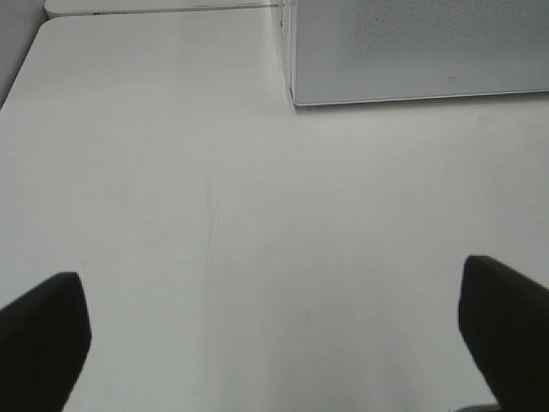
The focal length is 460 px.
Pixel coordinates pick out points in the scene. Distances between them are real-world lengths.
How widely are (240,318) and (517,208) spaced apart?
284mm

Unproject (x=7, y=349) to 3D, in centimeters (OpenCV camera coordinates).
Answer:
(-5.0, 2.7, 8.9)

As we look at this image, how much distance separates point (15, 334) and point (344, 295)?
0.33 m

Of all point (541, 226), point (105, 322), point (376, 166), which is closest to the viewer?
point (105, 322)

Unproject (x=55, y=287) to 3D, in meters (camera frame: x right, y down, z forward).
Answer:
(-0.049, 0.018, 0.107)

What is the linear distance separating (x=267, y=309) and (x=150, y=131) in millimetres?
260

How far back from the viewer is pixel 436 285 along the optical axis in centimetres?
40.2

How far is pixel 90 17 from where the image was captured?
2.281ft

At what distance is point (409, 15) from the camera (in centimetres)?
45.3

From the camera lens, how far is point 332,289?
40.2 cm

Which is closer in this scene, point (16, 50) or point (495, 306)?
point (495, 306)

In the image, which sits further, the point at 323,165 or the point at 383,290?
the point at 323,165

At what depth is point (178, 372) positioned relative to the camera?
1.188 feet

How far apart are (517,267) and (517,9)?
255 mm

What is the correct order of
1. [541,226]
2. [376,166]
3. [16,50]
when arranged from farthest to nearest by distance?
[16,50], [376,166], [541,226]

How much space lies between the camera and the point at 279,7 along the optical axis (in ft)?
2.14

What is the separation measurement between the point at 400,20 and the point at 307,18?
0.10 metres

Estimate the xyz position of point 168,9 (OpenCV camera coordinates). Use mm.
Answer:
(-162, -301, 703)

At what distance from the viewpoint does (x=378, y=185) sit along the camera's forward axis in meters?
0.47

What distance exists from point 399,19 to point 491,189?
19.3cm

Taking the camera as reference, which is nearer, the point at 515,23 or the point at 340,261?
the point at 340,261

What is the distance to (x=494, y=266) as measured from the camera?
4.34 inches

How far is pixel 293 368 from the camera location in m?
0.36
